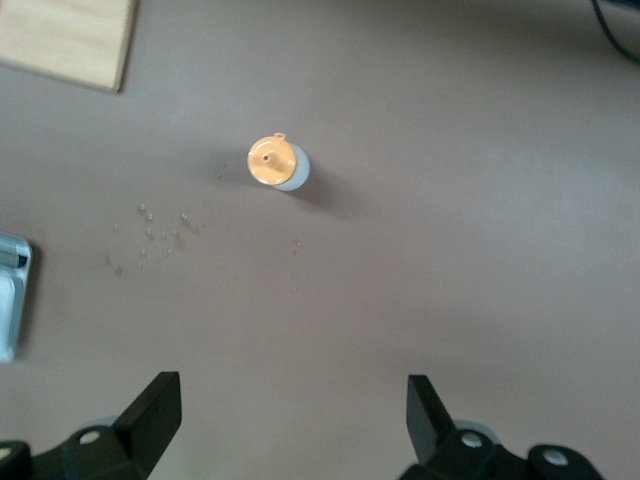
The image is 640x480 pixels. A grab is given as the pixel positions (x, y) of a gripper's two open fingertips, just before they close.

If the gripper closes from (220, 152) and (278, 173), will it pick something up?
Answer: No

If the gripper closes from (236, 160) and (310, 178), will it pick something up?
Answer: Yes

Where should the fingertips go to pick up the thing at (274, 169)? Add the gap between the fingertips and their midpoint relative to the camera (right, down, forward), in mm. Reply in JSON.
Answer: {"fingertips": [[262, 191], [287, 132]], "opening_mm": 73, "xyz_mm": [-55, -92, 447]}

